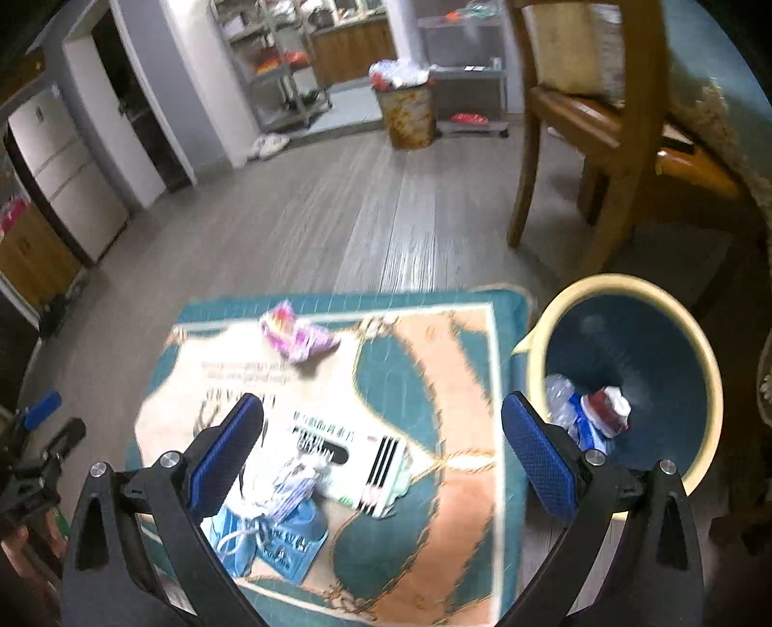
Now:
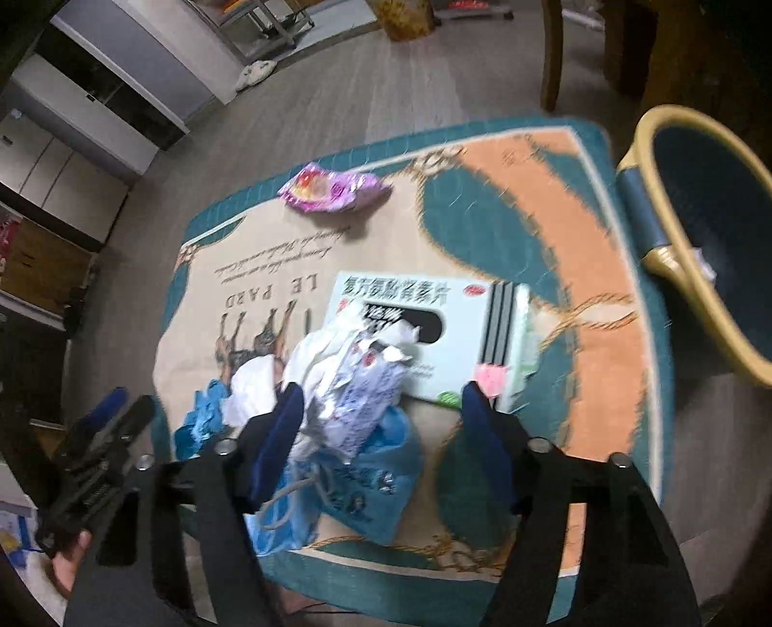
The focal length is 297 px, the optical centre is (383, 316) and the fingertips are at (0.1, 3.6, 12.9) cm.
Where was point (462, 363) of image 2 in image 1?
[357, 481]
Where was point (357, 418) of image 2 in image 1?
[284, 502]
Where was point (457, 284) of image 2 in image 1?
[363, 432]
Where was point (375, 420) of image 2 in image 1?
[295, 505]
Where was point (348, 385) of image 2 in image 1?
[281, 484]
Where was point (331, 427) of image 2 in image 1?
[269, 504]
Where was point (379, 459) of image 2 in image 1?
[295, 528]
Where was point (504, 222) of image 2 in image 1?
[411, 388]
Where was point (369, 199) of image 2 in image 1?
[320, 352]
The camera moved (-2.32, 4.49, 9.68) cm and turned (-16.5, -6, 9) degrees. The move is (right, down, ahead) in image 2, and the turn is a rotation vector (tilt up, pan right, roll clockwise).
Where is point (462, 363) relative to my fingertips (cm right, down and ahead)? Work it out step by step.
Same point in image 1: (357, 481)
Lens distortion: large, but it has little effect on this depth
With the camera's turn undone = (357, 481) rotated by (16.5, 6, -9) degrees = (406, 382)
Shift in x = 406 - 462 = -56 px
Pixels from centre = 406 - 383 = 23 px
Depth = (focal length × move right - pixels from centre × move ahead) / shift = (297 × (-2.32) - 23 × 9.68) / (-56) = (-689.04 - 222.64) / (-56) = -911.68 / (-56) = 16.3 cm
Right of the camera ≈ 4.5 cm
Down from the camera ≈ 2.7 cm
From the fingertips = (right, down, depth) - fingertips = (4.5, 2.7, 16.3) - (0.1, 3.6, 12.9) = (4.4, -0.9, 3.4) cm
Between the fingers? no
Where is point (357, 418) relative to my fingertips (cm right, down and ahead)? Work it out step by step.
Same point in image 1: (284, 502)
Lens distortion: too large to triangulate
Depth ≈ 12.3 cm
Right of the camera ≈ -1.1 cm
Down from the camera ≈ 4.4 cm
From the fingertips = (right, down, depth) - fingertips = (-1.1, 4.4, 12.3) - (0.1, 3.6, 12.9) = (-1.2, 0.8, -0.6) cm
Between the fingers? yes
